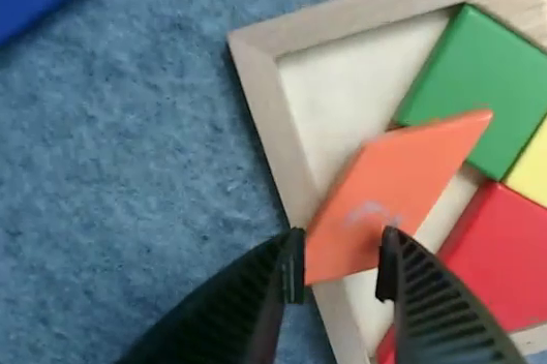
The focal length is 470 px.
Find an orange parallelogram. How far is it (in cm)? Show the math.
Pixel: (395, 182)
Opposite edges: (347, 163), (426, 216)
Apparent span = √((426 - 347)² + (216 - 163)²) = 95 px
Actual span ≈ 2.7 cm
Distance from the camera = focal length × actual span / apparent span = 470 × 2.7 / 95 = 13.4 cm
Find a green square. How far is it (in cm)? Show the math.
Pixel: (484, 94)
Opposite edges: (427, 60), (538, 127)
Apparent span = √((538 - 427)² + (127 - 60)²) = 130 px
Actual span ≈ 3.6 cm
Distance from the camera = focal length × actual span / apparent span = 470 × 3.6 / 130 = 13.0 cm
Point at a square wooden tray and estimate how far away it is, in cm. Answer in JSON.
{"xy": [264, 104], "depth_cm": 12.8}
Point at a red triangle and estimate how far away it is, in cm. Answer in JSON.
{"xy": [529, 264], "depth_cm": 14.0}
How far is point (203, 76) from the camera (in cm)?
13.2
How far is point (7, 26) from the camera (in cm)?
12.0
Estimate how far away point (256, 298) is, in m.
0.097
